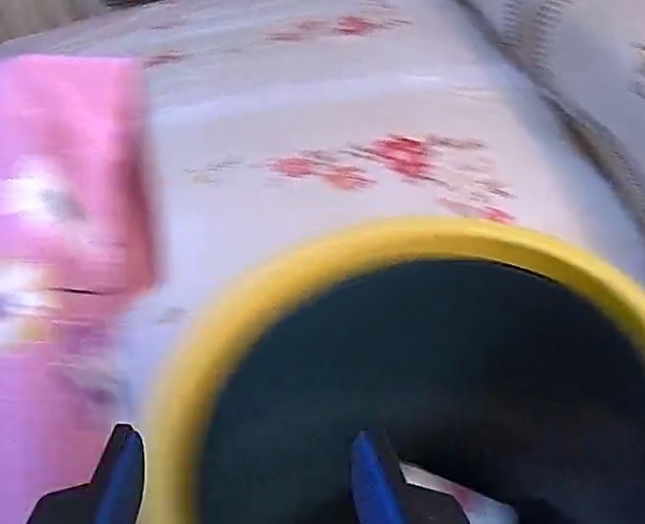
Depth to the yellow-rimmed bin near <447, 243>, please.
Approx. 11 inches.
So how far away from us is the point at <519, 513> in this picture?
Approx. 13 inches.
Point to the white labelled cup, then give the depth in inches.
I'd need a view that shows the white labelled cup, and this one doesn't.
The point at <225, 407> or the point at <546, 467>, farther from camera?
The point at <546, 467>.
